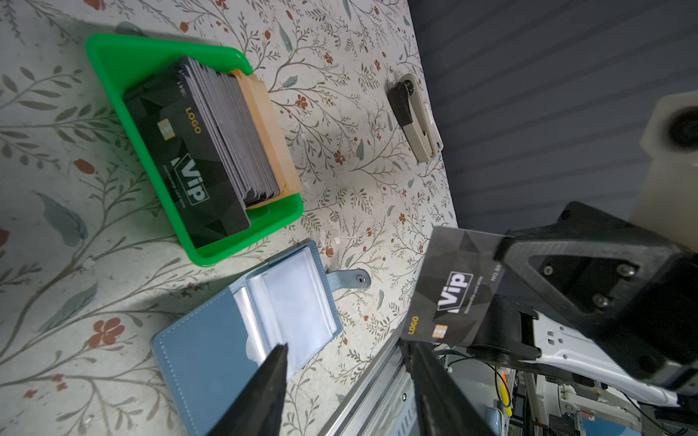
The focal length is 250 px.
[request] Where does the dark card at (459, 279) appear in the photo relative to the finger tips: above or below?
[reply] Above
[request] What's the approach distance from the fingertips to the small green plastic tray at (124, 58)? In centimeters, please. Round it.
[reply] About 11 centimeters
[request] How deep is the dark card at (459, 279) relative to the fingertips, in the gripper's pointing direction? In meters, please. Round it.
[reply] About 0.06 meters
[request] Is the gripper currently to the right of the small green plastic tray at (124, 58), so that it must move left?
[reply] Yep
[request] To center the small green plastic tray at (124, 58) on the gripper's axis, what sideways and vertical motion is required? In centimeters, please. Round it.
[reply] 13 centimeters left / 10 centimeters up
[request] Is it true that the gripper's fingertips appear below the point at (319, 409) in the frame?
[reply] Nope
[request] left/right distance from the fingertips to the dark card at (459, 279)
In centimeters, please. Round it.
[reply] 7 centimeters right
